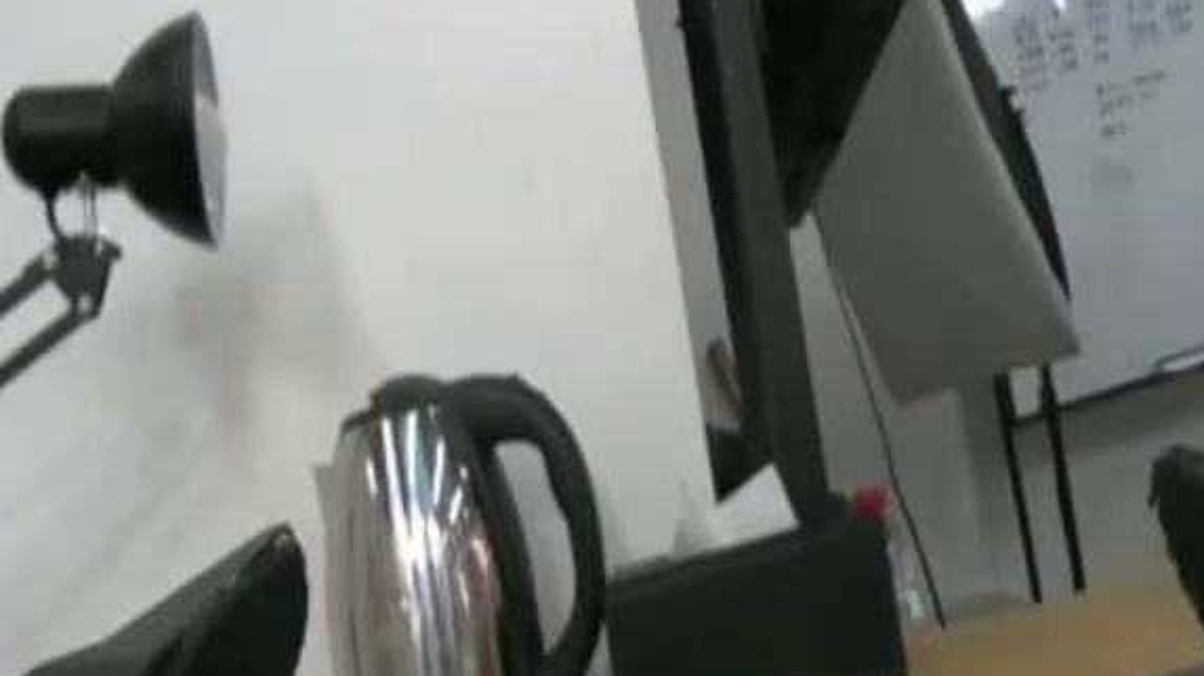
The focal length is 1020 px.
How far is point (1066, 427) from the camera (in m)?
2.696
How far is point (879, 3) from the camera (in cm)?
84.8
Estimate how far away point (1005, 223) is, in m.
1.741
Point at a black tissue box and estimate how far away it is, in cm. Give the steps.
Position in the image: (797, 609)
Opposite edges: (609, 631), (894, 596)
Apparent size = √((894 − 609)² + (631 − 596)²) = 287 px
Physical size ≈ 20.7 cm
Distance = focal length × physical size / apparent size = 1020 × 20.7 / 287 = 73.6 cm
